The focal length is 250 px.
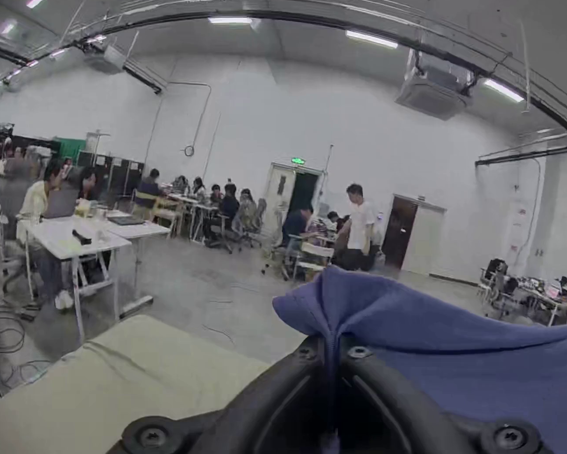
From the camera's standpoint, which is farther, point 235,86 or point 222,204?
point 235,86

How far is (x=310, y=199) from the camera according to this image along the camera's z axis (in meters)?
6.915

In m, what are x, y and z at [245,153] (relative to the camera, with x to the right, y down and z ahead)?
(-1.150, -2.143, 7.106)

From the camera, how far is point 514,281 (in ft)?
11.538

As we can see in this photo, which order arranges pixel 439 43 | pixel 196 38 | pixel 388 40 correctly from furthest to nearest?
1. pixel 196 38
2. pixel 439 43
3. pixel 388 40

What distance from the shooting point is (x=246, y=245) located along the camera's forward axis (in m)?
5.620

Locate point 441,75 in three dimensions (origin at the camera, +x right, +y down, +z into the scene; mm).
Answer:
(2151, -2205, 2625)

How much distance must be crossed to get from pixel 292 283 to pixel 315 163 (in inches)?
159.25

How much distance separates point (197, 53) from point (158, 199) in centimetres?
592.2

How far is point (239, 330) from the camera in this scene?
2250mm

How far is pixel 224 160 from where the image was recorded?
23.688 feet

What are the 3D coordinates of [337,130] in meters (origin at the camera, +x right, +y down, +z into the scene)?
(1.457, -2.744, 6.627)

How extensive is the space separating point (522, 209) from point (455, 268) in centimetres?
294.9

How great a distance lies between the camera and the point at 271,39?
17.040ft

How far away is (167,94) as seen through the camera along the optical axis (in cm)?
739.4

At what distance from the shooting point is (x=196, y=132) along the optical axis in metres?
7.309

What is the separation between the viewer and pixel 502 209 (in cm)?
578.6

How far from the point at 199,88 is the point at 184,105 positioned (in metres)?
0.743

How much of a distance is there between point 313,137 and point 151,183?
14.509 feet

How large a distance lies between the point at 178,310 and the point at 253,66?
7399 mm

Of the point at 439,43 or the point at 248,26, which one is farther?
the point at 248,26

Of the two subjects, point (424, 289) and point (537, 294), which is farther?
point (424, 289)

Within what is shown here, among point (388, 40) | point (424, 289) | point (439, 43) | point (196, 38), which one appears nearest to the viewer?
point (388, 40)
